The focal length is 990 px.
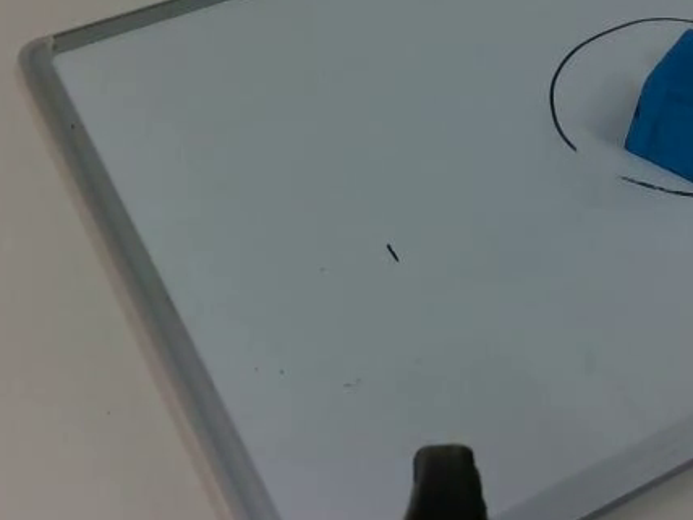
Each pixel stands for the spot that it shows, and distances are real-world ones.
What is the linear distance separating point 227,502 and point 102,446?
61 mm

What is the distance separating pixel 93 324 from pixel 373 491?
0.154m

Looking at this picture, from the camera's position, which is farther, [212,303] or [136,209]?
[136,209]

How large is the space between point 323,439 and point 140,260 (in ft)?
0.442

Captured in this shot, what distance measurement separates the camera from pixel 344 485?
0.410 m

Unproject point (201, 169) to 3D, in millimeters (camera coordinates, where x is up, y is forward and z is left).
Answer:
(48, 524, 77)

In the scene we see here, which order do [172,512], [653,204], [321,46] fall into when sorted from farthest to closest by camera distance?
[321,46], [653,204], [172,512]

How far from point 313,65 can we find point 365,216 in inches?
4.72

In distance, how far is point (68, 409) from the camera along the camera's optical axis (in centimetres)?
43.6

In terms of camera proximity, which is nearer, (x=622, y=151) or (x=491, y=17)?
(x=622, y=151)

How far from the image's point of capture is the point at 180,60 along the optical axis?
580 millimetres

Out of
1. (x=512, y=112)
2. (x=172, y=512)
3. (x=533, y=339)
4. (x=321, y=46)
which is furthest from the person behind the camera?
(x=321, y=46)

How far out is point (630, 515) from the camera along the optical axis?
15.86 inches

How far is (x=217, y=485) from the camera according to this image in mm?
412

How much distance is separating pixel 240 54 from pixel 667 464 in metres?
0.329

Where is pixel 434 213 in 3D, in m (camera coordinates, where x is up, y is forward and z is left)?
(0.024, 0.503, -0.045)

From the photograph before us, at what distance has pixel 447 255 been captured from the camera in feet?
1.592

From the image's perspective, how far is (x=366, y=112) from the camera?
549 mm

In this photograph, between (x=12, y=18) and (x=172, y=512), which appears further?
(x=12, y=18)

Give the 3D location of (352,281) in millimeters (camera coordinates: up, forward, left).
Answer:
(-10, 476, -3)

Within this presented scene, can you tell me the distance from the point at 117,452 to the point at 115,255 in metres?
0.108

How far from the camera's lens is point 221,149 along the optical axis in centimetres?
53.3

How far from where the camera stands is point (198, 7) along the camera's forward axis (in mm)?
610
